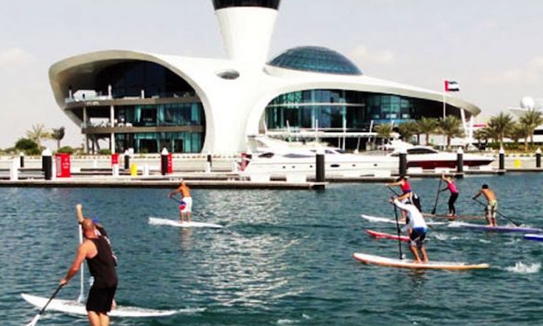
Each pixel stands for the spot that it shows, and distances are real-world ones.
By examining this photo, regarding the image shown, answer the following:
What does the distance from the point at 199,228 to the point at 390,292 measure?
17.2 meters

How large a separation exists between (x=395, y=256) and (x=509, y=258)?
386cm

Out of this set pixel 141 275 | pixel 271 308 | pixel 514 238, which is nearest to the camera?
pixel 271 308

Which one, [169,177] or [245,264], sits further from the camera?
[169,177]

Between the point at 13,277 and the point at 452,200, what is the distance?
21985mm

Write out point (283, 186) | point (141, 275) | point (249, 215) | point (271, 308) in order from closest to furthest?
point (271, 308)
point (141, 275)
point (249, 215)
point (283, 186)

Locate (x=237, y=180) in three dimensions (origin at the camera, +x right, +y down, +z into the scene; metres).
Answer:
(-3.00, 1.56, 71.80)

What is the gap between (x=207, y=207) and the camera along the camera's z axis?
49552 mm

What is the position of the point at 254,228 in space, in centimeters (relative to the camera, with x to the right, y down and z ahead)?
(-77, 303, 3752)

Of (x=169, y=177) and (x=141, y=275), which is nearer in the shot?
(x=141, y=275)

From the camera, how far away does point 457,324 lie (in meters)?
18.4

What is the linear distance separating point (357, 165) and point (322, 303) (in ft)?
188

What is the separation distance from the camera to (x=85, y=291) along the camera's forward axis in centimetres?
2275

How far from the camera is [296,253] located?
29.7 meters

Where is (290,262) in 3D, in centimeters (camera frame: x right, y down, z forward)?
(66, 335, 2751)

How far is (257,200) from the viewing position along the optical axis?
179ft

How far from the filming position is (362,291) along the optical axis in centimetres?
2221

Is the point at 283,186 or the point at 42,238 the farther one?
the point at 283,186

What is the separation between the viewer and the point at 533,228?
3504cm

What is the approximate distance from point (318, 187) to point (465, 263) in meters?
38.3

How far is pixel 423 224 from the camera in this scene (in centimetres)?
2444

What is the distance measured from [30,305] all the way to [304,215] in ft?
80.5

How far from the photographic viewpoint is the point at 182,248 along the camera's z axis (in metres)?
31.0
